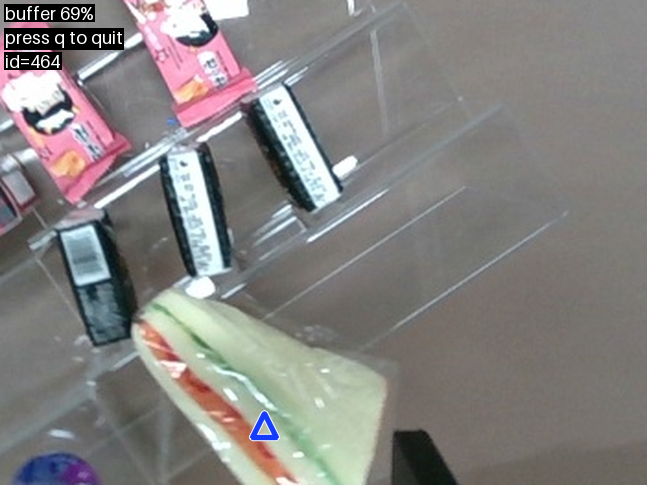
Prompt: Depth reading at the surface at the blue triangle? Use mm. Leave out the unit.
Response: 336

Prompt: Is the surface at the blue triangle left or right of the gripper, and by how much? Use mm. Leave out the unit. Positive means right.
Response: 23

